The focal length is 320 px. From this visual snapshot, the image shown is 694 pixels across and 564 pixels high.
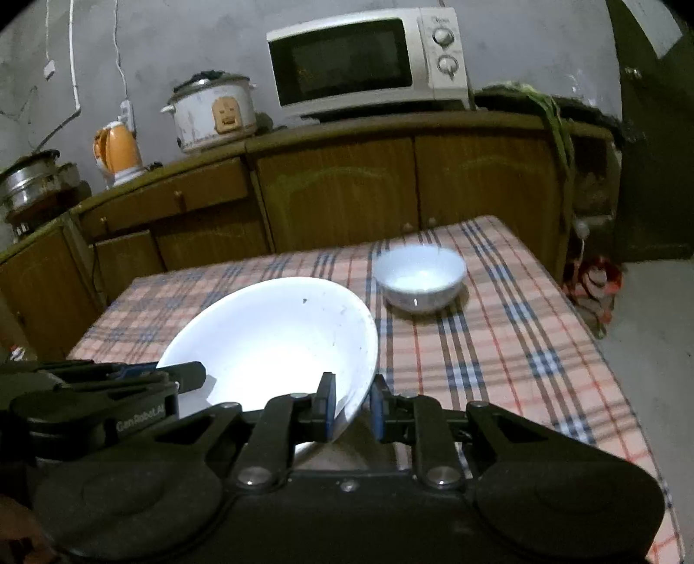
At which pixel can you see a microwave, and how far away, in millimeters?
[369, 61], 599 millimeters

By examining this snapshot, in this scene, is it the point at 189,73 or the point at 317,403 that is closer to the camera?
the point at 317,403

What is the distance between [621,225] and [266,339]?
1.656 meters

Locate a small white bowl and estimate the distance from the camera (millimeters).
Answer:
[420, 278], 477 millimeters

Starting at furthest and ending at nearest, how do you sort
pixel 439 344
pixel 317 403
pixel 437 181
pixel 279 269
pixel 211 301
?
pixel 437 181, pixel 279 269, pixel 211 301, pixel 439 344, pixel 317 403

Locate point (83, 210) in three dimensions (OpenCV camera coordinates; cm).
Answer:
(-92.4, -32.6, 81.0)

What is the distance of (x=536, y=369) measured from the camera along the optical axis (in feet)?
1.038

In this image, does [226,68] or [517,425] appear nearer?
[517,425]

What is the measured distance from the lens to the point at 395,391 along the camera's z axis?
33.9 cm

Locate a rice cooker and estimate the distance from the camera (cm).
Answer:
(213,111), 76.5 cm

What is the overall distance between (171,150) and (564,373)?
152.4cm

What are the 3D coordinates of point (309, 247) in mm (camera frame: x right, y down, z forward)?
(-98, -141, 804)

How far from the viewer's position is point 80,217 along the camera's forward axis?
82.9 centimetres

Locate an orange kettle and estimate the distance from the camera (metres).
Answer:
[117,150], 0.808 metres

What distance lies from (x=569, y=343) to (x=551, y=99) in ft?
1.830

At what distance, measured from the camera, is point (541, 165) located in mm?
604

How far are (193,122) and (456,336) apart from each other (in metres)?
0.913

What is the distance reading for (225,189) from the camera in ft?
2.375

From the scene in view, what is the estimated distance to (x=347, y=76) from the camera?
24.64 inches

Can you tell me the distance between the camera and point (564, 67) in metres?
0.759

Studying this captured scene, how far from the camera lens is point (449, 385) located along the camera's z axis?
1.089 ft
